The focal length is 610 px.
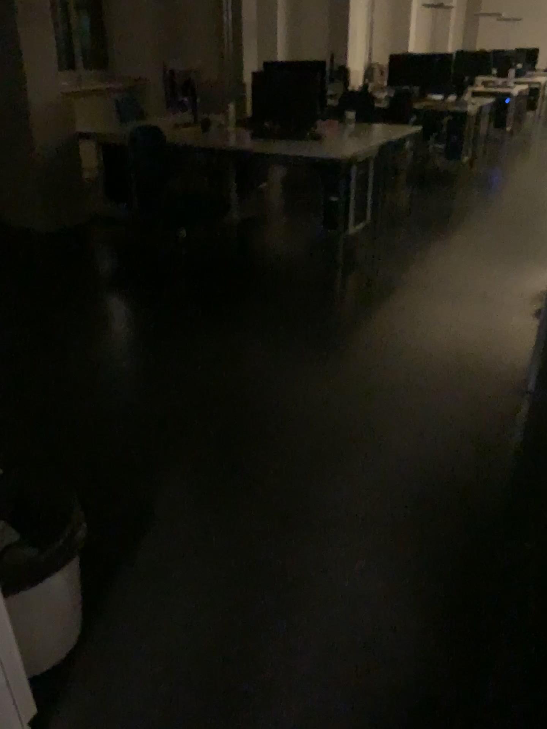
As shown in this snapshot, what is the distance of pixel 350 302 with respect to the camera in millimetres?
3562

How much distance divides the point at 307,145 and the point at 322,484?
2.91 m

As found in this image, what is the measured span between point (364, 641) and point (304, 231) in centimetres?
370

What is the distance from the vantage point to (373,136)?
448 cm

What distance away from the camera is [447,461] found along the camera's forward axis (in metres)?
2.21

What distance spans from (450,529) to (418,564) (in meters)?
0.19

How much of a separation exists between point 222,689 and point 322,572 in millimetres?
441

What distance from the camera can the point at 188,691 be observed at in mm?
1440

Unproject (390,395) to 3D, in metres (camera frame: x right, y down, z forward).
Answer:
(0.51, 0.17, 2.63)

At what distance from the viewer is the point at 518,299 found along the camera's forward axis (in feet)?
11.7

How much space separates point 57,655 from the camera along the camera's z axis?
1.49m

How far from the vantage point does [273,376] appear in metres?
2.81

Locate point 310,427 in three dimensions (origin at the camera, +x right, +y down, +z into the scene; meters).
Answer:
(0.15, 0.28, 2.43)

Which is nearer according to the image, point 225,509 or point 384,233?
point 225,509

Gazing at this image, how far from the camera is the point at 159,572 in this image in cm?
176

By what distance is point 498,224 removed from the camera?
487 cm

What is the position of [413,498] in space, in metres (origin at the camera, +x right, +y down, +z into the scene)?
(0.47, 0.47, 2.04)

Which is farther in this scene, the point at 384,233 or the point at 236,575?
the point at 384,233

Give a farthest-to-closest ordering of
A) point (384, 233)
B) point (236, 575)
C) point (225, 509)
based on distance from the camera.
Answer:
point (384, 233)
point (225, 509)
point (236, 575)

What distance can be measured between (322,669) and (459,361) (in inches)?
69.5

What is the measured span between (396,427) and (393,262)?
1.99 metres

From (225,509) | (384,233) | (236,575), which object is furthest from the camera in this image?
(384,233)
